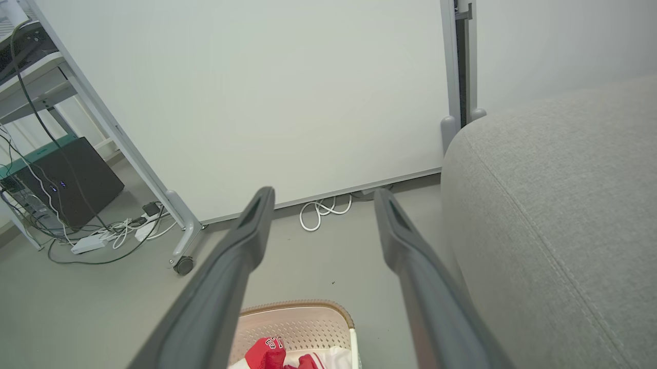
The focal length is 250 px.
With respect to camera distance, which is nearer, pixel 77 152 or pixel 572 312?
pixel 572 312

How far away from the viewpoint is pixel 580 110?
32.5 cm

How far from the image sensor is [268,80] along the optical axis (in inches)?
26.19

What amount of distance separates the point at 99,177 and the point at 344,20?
6.744ft

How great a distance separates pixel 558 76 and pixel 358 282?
73.5cm

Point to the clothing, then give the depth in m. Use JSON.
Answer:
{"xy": [270, 350], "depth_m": 0.407}

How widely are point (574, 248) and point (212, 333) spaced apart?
0.918ft

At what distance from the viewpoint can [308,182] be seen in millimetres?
843

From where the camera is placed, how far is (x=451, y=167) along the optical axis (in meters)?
0.43

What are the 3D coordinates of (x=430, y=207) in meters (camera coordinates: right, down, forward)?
(0.319, 0.076, 0.765)

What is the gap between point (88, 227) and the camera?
59.28 inches

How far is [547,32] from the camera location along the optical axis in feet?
1.83

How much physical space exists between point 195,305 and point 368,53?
2.205 ft

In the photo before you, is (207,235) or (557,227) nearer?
(557,227)

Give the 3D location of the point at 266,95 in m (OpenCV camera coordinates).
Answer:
(-0.164, -0.241, 0.687)

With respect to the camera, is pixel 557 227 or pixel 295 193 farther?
pixel 295 193

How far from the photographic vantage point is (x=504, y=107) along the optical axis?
2.200 ft

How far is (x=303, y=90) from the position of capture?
0.68 metres
